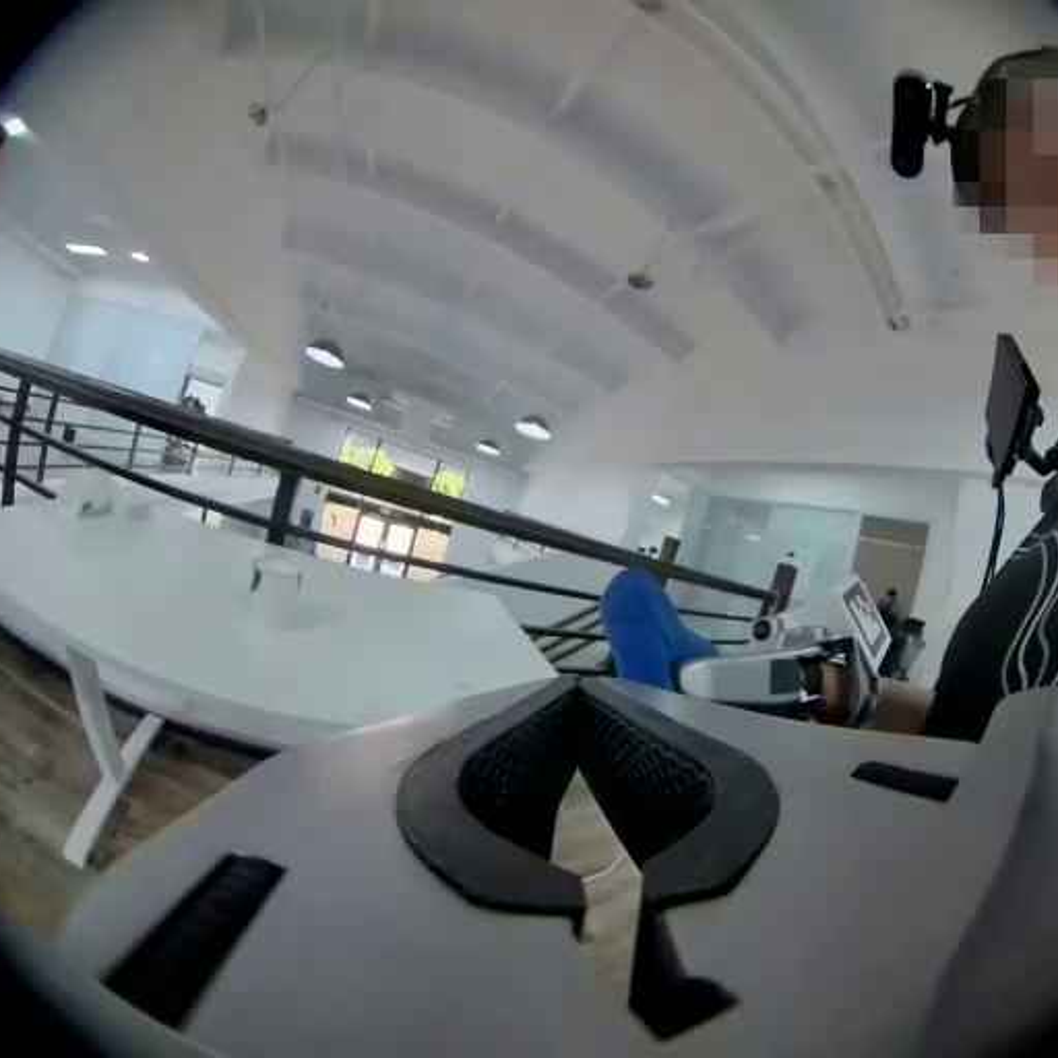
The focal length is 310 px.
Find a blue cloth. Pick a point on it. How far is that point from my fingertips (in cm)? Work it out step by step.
Where the fingertips would meet: at (592, 671), depth ≈ 11.0 cm
Blue cloth: at (651, 645), depth ≈ 17.1 cm
Forward = object depth - fingertip depth = 17.1 - 11.0 = 6.1 cm
Right of the fingertips ≈ 3.9 cm
Down from the fingertips ≈ 1.5 cm
Straight-line distance = √(forward² + right² + down²) = √(6.1² + 3.9² + 1.5²) = 7.4 cm
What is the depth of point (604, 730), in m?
0.09
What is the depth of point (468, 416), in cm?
626.6
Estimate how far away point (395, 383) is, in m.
5.69
